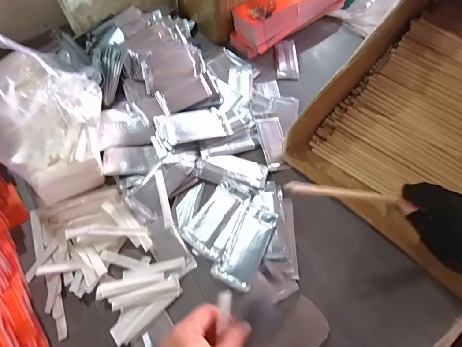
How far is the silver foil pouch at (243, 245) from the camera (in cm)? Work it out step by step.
Edge pixels: (268, 210), (227, 285)
True size ≈ 13.1 cm
Size in pixels = √((268 - 227)² + (285 - 210)²) = 85 px
Focal length ≈ 300 px
Depth = focal length × true size / size in pixels = 300 × 13.1 / 85 = 46.2 cm
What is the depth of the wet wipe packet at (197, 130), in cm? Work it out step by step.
Edge pixels: (155, 132), (227, 121)
True size ≈ 13.7 cm
Size in pixels = √((227 - 155)² + (132 - 121)²) = 73 px
Depth = focal length × true size / size in pixels = 300 × 13.7 / 73 = 56.3 cm
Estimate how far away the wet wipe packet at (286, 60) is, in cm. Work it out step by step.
Edge pixels: (285, 39), (288, 80)
True size ≈ 9.5 cm
Size in pixels = √((288 - 285)² + (80 - 39)²) = 41 px
Depth = focal length × true size / size in pixels = 300 × 9.5 / 41 = 69.5 cm
